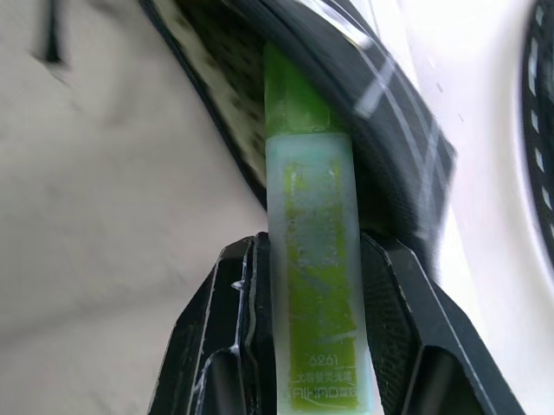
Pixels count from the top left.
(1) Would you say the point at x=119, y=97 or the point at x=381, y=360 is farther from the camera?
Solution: the point at x=119, y=97
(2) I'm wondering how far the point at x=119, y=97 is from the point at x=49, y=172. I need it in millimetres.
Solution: 41 mm
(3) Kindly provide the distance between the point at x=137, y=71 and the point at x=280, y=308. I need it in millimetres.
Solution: 118 mm
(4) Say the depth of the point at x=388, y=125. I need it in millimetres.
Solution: 88 mm
